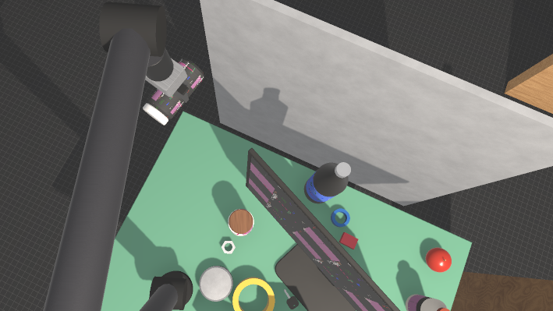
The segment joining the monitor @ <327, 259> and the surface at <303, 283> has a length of thirty-four centimetres.
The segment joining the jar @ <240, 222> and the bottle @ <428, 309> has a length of forty-eight centimetres.
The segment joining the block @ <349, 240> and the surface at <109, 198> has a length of seventy-eight centimetres.
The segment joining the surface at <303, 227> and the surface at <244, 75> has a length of sixty-four centimetres.
